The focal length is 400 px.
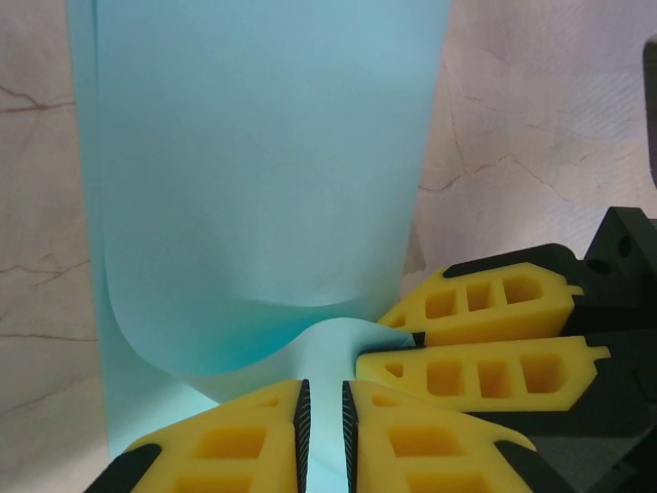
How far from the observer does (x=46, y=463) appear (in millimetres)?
81

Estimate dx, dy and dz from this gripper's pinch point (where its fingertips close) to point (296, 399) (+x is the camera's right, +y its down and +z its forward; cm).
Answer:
(-0.6, -0.6, -1.4)

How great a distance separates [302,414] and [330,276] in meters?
0.048

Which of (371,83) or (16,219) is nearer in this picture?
(16,219)

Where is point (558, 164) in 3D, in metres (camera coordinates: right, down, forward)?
(0.127, -0.045, 0.214)

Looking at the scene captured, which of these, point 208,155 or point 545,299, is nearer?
point 208,155

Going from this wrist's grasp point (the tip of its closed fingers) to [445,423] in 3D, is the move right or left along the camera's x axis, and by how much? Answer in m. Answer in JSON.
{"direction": "right", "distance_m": 0.020}

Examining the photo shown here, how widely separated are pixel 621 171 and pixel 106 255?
34.7 cm

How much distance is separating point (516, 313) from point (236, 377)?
0.258 feet

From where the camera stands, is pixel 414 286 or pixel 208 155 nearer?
pixel 208 155

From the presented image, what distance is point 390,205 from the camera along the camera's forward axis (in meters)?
0.131

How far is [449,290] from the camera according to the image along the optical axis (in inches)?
5.05

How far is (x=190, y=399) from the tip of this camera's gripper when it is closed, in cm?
3.5

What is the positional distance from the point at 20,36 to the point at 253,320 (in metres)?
0.074

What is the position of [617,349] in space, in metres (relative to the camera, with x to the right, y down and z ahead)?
(0.069, 0.024, 0.093)

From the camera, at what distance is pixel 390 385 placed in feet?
0.362

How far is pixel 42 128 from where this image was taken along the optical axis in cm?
6.6

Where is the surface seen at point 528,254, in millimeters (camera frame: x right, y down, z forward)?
(65, 2, 126)

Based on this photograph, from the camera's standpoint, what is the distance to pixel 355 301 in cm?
13.3

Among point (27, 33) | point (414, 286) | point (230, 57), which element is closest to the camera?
point (27, 33)

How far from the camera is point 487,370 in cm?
10.5

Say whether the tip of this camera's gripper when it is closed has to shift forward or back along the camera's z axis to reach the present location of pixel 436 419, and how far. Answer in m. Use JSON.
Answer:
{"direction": "back", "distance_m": 0.022}

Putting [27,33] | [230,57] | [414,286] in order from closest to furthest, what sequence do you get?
[27,33] → [230,57] → [414,286]

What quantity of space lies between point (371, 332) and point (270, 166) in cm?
5.7

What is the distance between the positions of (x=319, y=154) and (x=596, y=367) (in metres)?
0.084

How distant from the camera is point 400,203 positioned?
5.28 inches

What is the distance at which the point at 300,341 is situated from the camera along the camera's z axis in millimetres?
115
